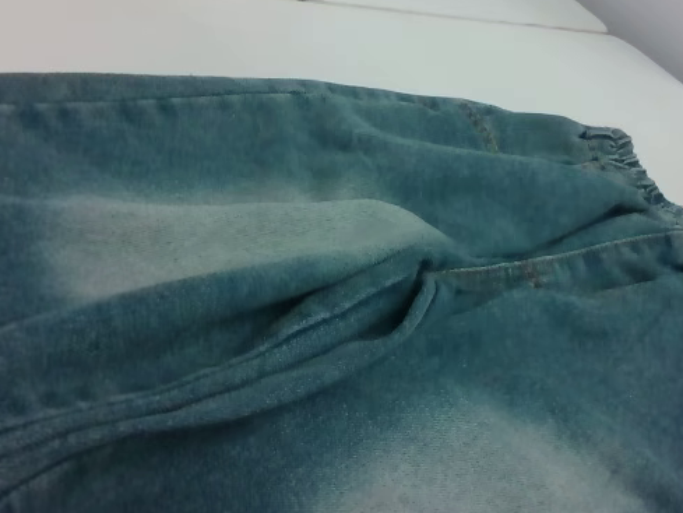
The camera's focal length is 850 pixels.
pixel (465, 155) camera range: 42.9 cm.
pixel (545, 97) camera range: 64.8 cm.
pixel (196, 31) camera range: 47.0 cm.
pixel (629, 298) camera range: 43.0 cm.
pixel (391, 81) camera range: 54.0 cm.
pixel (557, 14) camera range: 85.3 cm.
